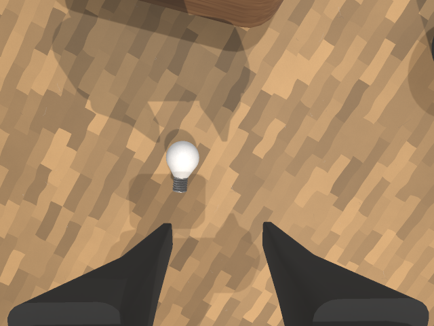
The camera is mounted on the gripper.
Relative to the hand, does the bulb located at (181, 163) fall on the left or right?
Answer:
Confirmed: left.
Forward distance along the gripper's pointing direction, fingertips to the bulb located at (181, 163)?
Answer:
2.6 in or so.
